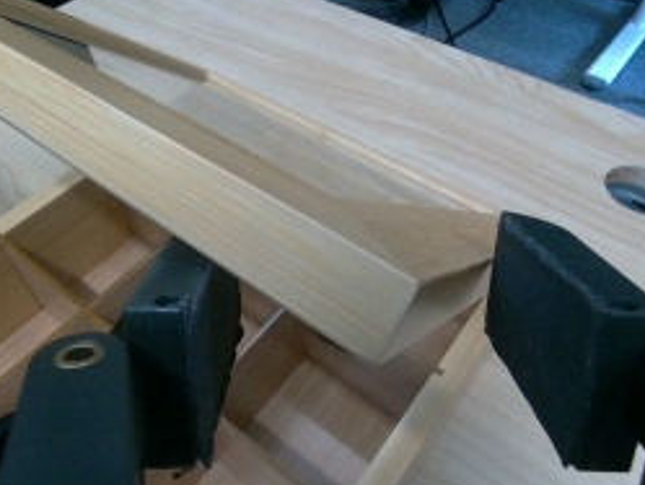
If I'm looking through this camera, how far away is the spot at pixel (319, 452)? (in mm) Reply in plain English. Depth: 278 mm.
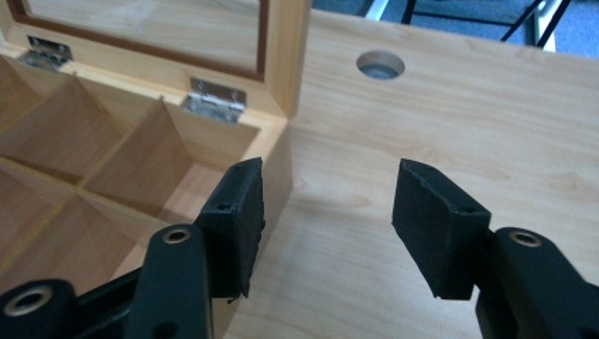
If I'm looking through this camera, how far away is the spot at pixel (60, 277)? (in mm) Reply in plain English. Depth: 156 mm.
